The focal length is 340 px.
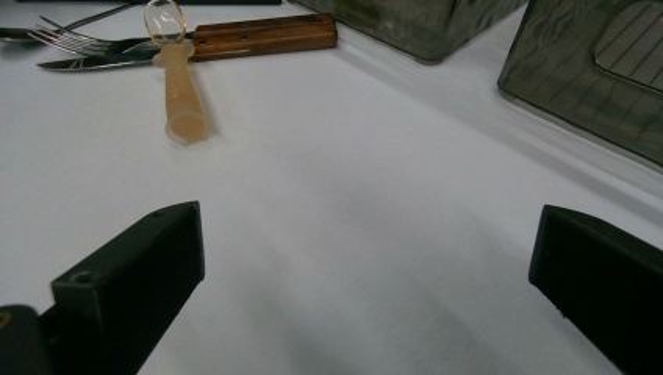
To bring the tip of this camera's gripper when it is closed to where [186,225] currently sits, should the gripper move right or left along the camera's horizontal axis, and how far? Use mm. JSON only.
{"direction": "left", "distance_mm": 41}

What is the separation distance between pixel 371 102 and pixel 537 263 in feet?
0.42

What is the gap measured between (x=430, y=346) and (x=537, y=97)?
13.8 centimetres

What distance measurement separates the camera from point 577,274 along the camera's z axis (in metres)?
0.07

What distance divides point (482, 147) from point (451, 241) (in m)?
0.06

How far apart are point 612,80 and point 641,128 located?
26 millimetres

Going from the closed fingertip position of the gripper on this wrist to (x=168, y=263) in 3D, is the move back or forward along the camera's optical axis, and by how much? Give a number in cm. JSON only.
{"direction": "back", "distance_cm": 4.2}

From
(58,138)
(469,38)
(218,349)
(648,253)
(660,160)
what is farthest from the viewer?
(469,38)

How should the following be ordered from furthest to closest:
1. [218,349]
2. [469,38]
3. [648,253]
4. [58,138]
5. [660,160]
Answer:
[469,38]
[58,138]
[660,160]
[218,349]
[648,253]

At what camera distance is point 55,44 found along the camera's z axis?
9.71 inches

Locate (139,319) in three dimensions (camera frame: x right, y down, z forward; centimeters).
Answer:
(-3.5, 2.4, 6.1)

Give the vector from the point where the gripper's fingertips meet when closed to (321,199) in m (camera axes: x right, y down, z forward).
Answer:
(-0.013, -0.001, 0.041)

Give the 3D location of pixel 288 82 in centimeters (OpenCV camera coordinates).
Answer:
(-2.6, -6.5, 20.8)

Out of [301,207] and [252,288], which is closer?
[252,288]

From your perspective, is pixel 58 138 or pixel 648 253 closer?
pixel 648 253

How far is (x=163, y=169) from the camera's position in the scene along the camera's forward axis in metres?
0.17

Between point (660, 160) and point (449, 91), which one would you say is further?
point (449, 91)

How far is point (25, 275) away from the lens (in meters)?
0.14

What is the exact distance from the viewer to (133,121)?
19.5 centimetres

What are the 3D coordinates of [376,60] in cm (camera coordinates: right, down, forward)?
(2.9, -8.1, 21.7)

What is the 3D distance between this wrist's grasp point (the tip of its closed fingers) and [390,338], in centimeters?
4.7

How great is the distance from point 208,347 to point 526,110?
0.19m

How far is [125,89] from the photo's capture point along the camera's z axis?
0.21m

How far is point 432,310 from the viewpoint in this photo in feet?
0.40

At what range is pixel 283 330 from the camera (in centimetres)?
12.0

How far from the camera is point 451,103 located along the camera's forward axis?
0.19 m
